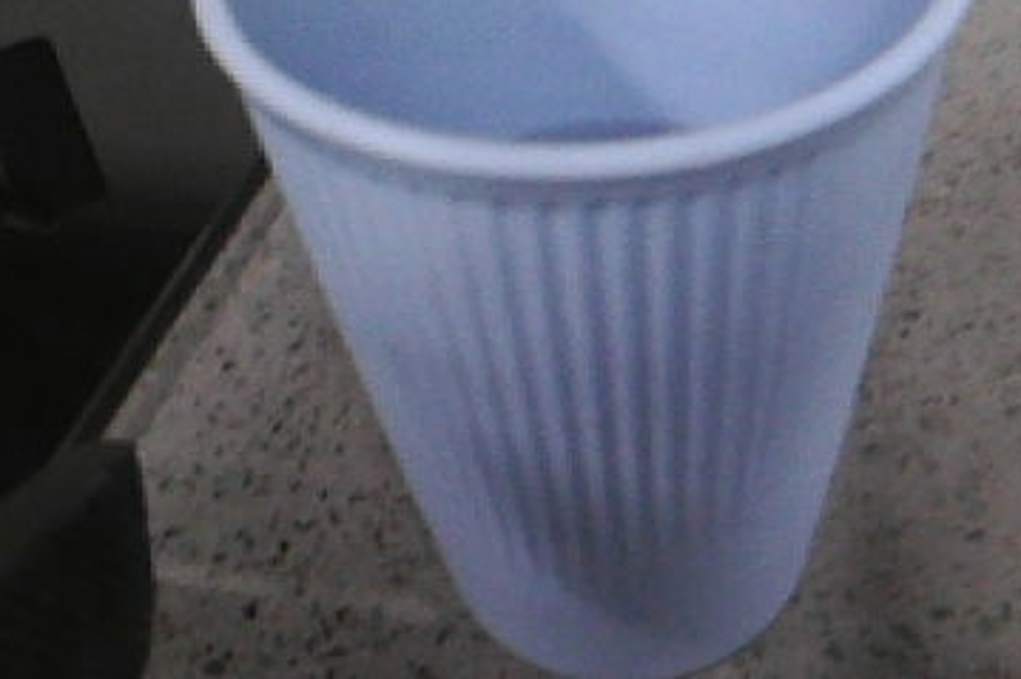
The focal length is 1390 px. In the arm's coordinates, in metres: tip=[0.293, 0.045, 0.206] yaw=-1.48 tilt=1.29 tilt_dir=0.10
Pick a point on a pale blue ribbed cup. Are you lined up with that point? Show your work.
Pale blue ribbed cup: at (581, 38)
Going straight down, the gripper lands: below the picture
Offset right in the picture ≈ -0.008 m
Offset up in the picture ≈ 0.094 m
Picture right, in the arm's axes = (cos(yaw), sin(yaw)) = (cos(-1.48), sin(-1.48)) = (0.091, -0.996)
Picture up, in the arm's axes = (-sin(yaw), cos(yaw)) = (0.996, 0.091)
Move = offset right * picture right + offset up * picture up = -0.008 * (0.091, -0.996) + 0.094 * (0.996, 0.091) = (0.093, 0.017) m
Target = tip + move = (0.293, 0.045) + (0.093, 0.017) = (0.386, 0.062) m
Length of the move = sqrt(0.093^2 + 0.017^2) = 0.095 m
Lined up (within 0.02 m)? 0.095 >= 0.02, so no
